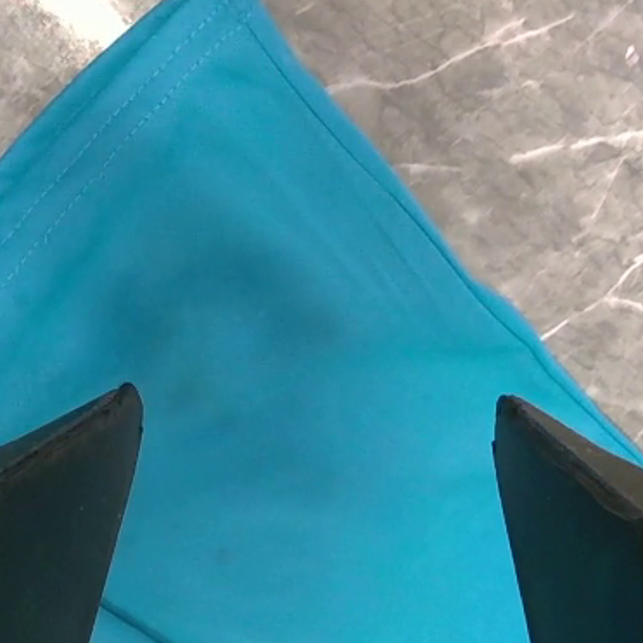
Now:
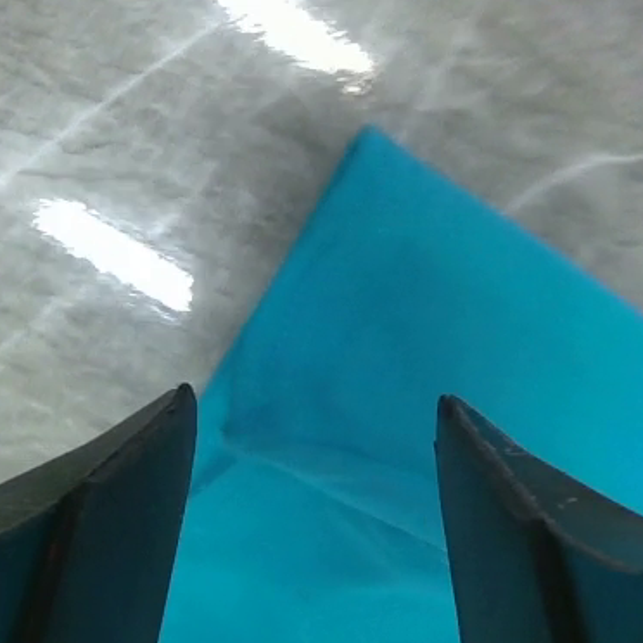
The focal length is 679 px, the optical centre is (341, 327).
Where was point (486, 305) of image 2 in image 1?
[257, 203]
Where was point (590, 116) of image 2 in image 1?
[354, 41]
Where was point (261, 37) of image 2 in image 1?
out of view
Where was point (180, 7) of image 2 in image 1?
out of view
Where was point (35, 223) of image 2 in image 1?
out of view
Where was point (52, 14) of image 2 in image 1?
out of view
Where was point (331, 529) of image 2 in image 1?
hidden
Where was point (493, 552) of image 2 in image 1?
on the gripper
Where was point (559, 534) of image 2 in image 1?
on the gripper
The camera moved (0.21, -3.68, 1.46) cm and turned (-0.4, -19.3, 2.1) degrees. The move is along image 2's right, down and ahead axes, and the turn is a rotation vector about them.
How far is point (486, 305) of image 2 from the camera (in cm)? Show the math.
Same point in image 1: (257, 203)
Lens distortion: small
Corrected for the turn = (257, 203) rotated by (0.4, 19.3, -2.1) degrees = (484, 195)
Shift in y = 195 - 305 = -110 px
Pixels from centre = 195 - 327 = -132 px
Depth = (focal length × move down - pixels from centre × move ahead) / shift = (679 × (-3.68) - (-132) × 1.46) / (-110) = (-2498.72 - (-192.72)) / (-110) = -2306 / (-110) = 21.0 cm
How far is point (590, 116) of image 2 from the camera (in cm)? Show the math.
Same point in image 1: (354, 41)
Lens distortion: small
Corrected for the turn = (354, 41) rotated by (0.4, 19.3, -2.1) degrees = (582, 12)
Shift in y = 12 - 116 = -104 px
Pixels from centre = 12 - 327 = -315 px
Depth = (focal length × move down - pixels from centre × move ahead) / shift = (679 × (-3.68) - (-315) × 1.46) / (-104) = (-2498.72 - (-459.9)) / (-104) = -2038.82 / (-104) = 19.6 cm
